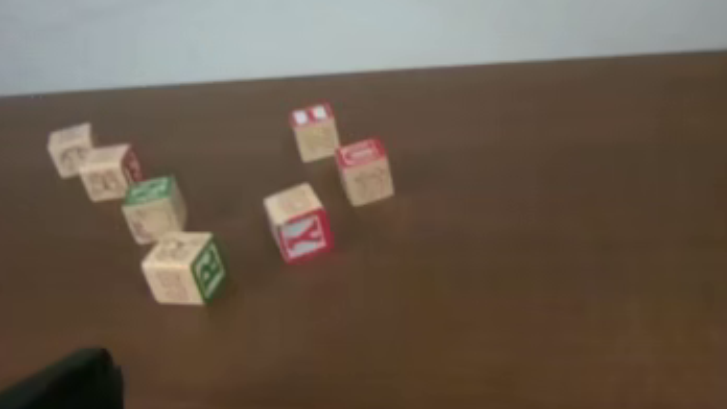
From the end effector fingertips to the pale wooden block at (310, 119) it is 42.6 centimetres.
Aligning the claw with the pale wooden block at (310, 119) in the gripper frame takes 10.0 centimetres to the left and 12.7 centimetres down.
